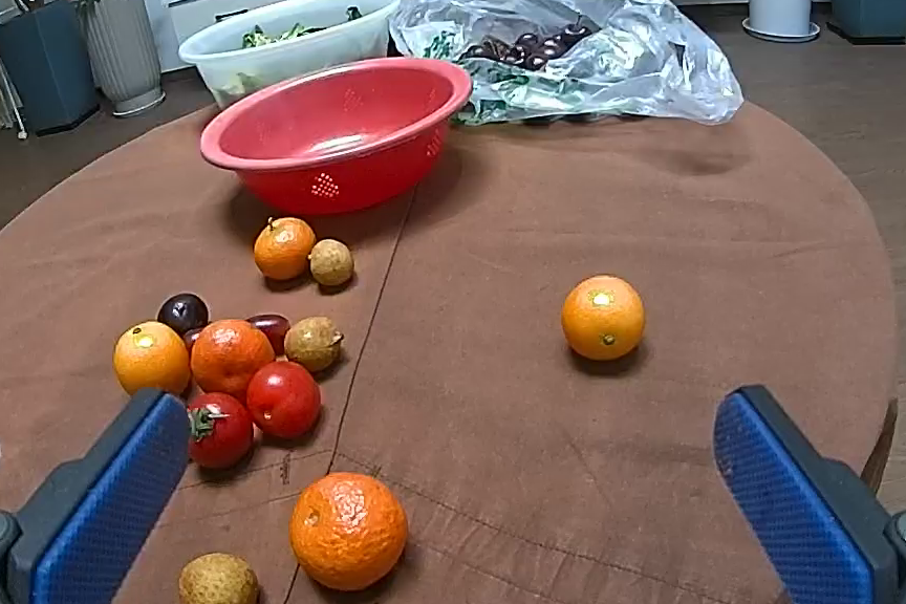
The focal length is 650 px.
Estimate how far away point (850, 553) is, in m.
0.061
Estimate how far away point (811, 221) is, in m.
0.336
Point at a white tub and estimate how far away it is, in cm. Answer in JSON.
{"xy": [235, 69], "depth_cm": 55.4}
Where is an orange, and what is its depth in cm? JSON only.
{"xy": [345, 519], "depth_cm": 18.4}
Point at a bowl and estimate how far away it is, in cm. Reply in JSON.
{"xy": [386, 141], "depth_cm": 37.2}
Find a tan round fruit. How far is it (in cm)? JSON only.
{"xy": [217, 585], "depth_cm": 17.5}
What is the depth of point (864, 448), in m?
0.199
